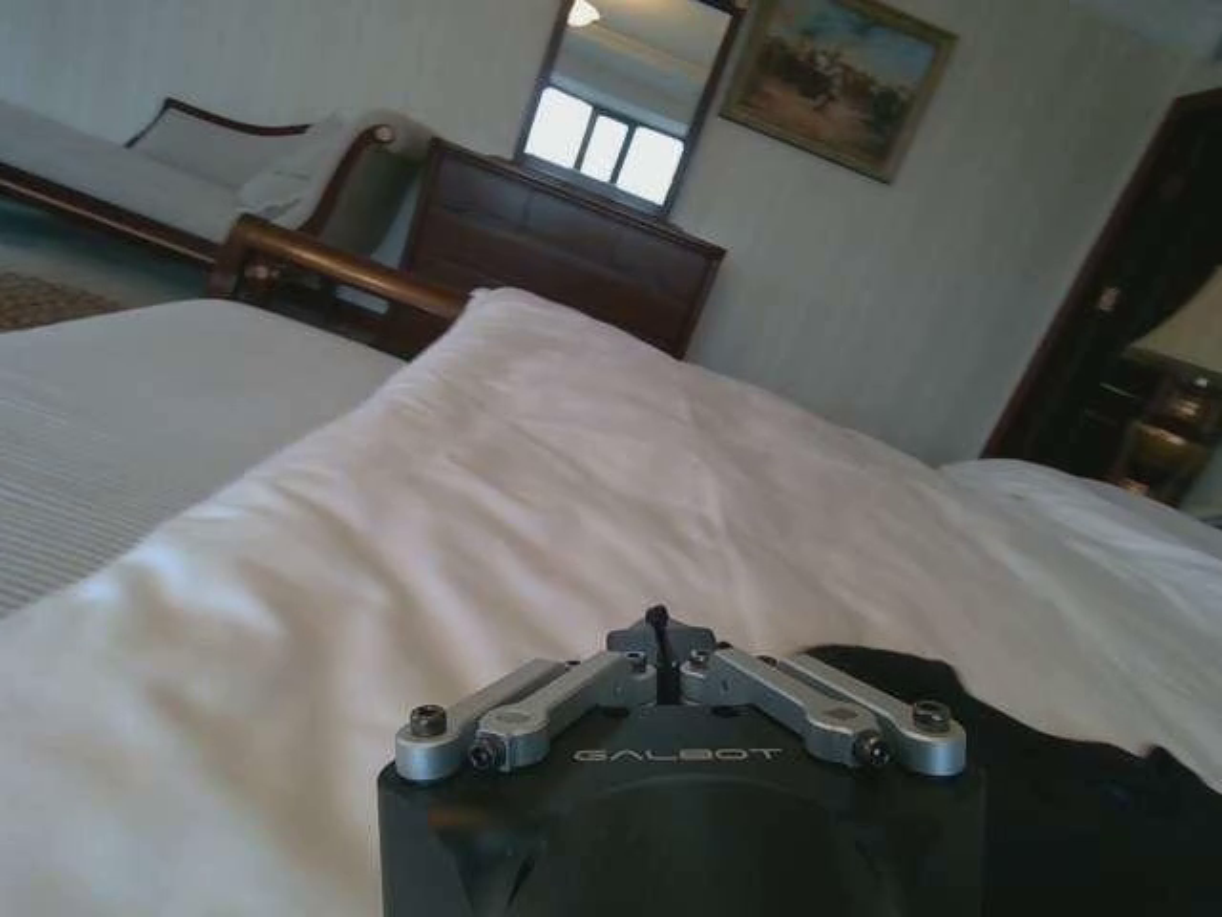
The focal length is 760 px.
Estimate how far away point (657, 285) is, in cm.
285.9
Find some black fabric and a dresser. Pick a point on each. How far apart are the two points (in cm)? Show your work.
Black fabric: at (1138, 860), depth: about 35.7 cm
Dresser: at (499, 224), depth: about 278.4 cm
Difference in the image plane: about 128.6 cm
Depth difference = 278.4 - 35.7 = 242.7 cm
Total distance = sqrt(difference in the image plane^2 + depth difference^2) = sqrt(128.6^2 + 242.7^2) = 274.7 cm
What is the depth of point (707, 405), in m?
1.022
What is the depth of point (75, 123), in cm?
310.0
